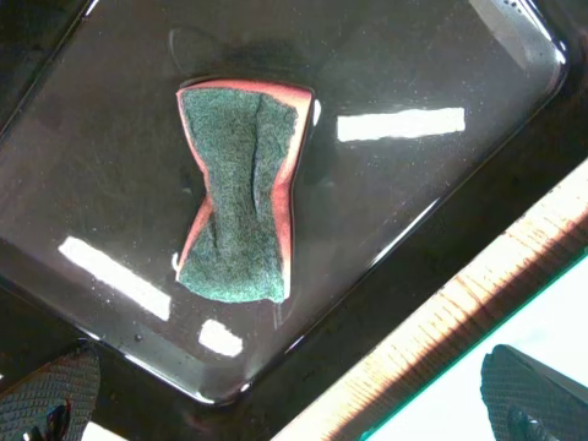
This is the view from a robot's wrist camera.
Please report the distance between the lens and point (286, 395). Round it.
20cm
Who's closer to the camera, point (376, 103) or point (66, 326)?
point (376, 103)
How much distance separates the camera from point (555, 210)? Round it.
21cm
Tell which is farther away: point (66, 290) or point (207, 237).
point (66, 290)
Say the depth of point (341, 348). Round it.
19cm
